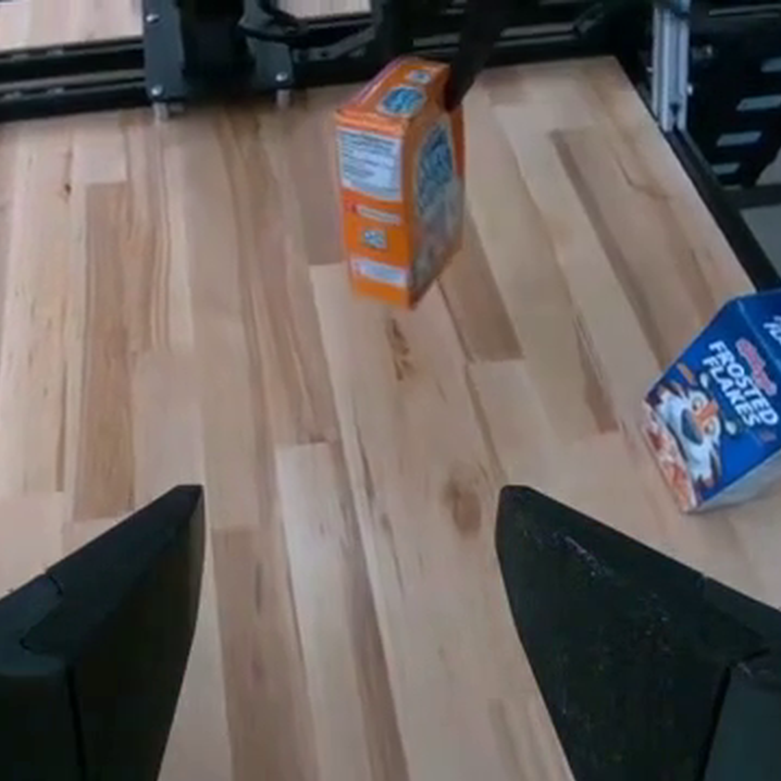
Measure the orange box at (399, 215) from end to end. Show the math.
Actual size ≈ 13.0 cm
Edge pixels: (399, 59), (399, 303)
Size in pixels = 303 − 59 = 244 px
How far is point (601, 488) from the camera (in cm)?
43.2
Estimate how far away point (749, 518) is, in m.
0.420
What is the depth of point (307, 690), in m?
0.377
